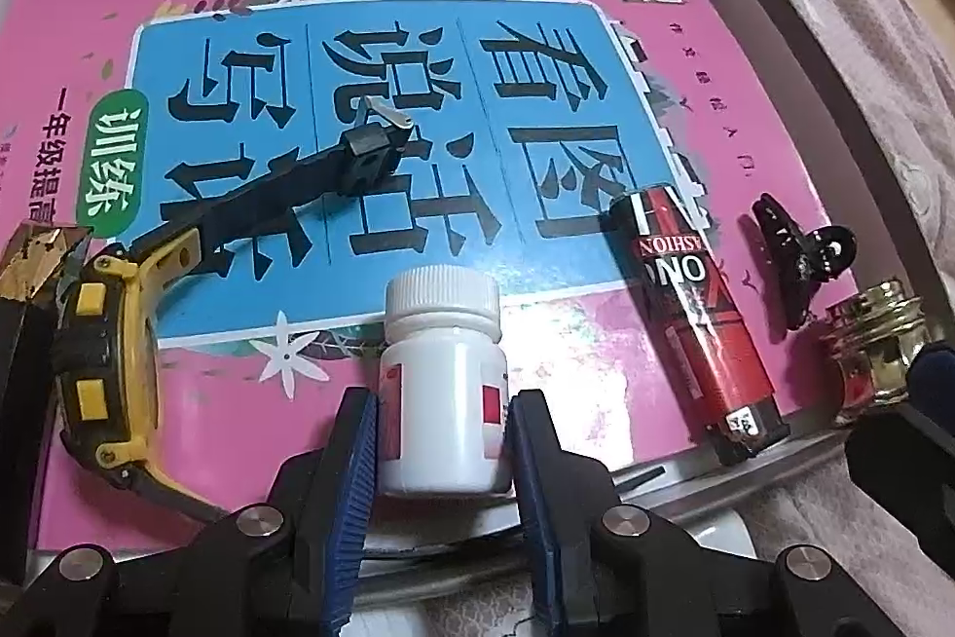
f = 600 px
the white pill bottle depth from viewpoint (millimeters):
113
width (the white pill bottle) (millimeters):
26
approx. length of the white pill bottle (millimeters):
47
